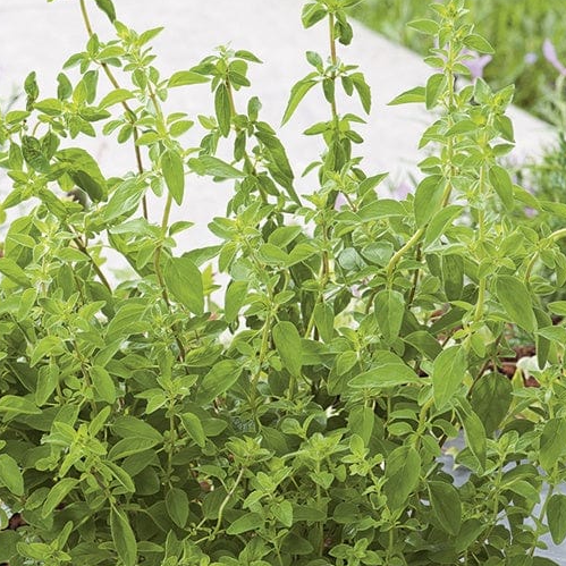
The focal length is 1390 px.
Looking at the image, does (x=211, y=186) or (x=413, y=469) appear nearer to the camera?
(x=413, y=469)

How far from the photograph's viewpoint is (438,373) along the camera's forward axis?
146 centimetres

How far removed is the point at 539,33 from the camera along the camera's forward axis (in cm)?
554

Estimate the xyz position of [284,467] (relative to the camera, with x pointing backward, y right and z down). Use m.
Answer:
(-1.62, 0.00, 0.22)

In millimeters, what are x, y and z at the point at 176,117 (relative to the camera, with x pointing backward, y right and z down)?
(-1623, -125, -194)

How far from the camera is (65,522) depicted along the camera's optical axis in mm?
1655

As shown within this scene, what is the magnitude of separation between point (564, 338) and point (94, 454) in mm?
552

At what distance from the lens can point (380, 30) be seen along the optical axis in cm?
572

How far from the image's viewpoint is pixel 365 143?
452 cm

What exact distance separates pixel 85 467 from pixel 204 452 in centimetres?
16

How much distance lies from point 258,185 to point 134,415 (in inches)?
12.9

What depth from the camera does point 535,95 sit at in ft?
17.2

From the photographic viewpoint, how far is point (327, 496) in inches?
66.6

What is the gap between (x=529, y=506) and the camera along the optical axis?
5.58 ft

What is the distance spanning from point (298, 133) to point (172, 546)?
3091 mm

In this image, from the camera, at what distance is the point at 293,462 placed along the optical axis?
167 centimetres

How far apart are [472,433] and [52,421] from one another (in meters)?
0.48

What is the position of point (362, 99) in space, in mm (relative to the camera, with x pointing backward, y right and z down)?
(-1722, 98, -226)

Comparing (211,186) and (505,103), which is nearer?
(505,103)

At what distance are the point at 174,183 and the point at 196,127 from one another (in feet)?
10.8
